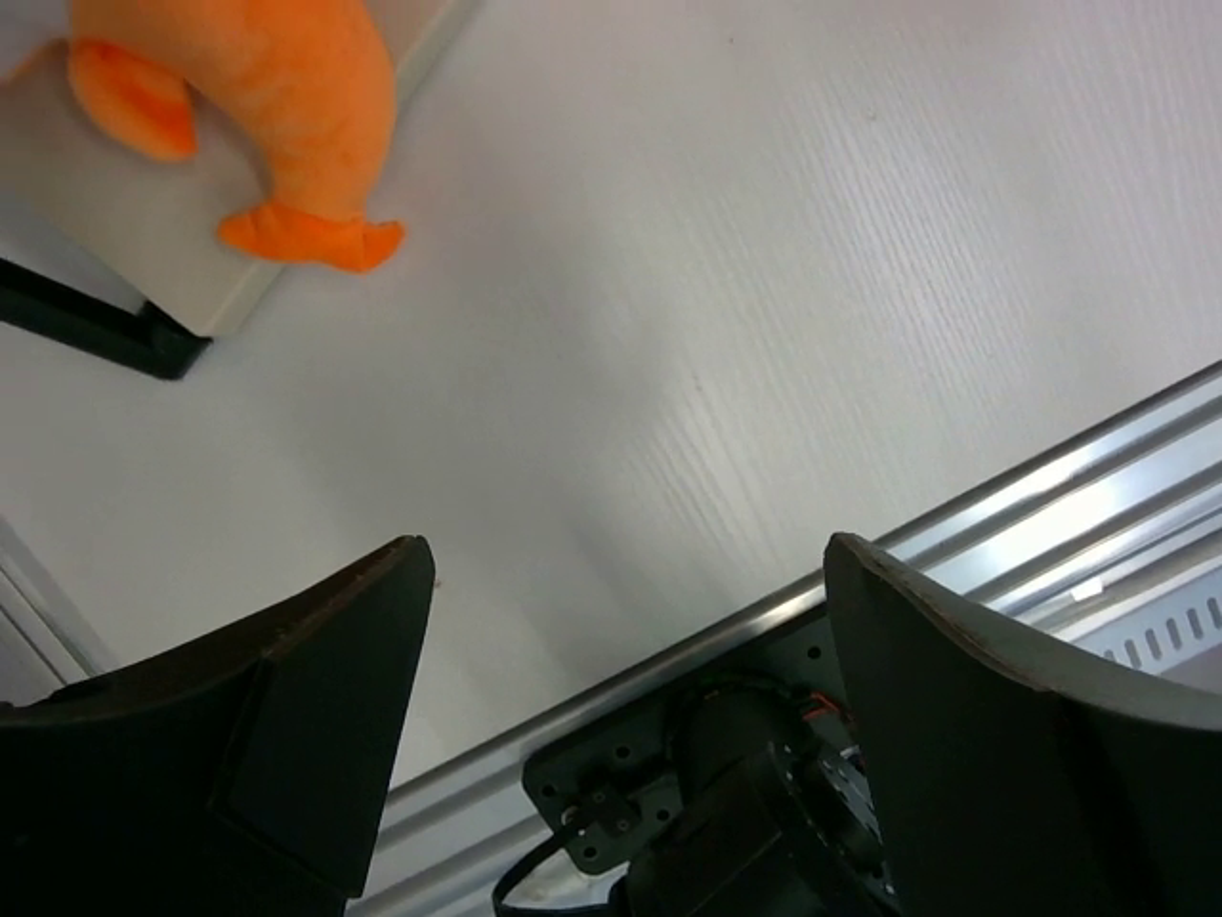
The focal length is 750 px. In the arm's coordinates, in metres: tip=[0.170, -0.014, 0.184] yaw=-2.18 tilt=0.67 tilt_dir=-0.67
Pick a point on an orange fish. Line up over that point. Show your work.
Orange fish: at (298, 71)
Where the gripper would land: (608, 423)
Error right in the picture: about -0.091 m
Error up in the picture: about 0.117 m
Picture right, in the arm's axes = (cos(yaw), sin(yaw)) = (cos(-2.18), sin(-2.18)) = (-0.572, -0.820)
Picture up, in the arm's axes = (-sin(yaw), cos(yaw)) = (0.820, -0.572)
Move = error right * picture right + error up * picture up = -0.091 * (-0.572, -0.820) + 0.117 * (0.820, -0.572) = (0.148, 0.008) m
Target = tip + move = (0.170, -0.014) + (0.148, 0.008) = (0.318, -0.006) m
Length of the move = sqrt(0.148^2 + 0.008^2) = 0.148 m
Lined up to begin with (within 0.02 m)? 0.148 >= 0.02, so no
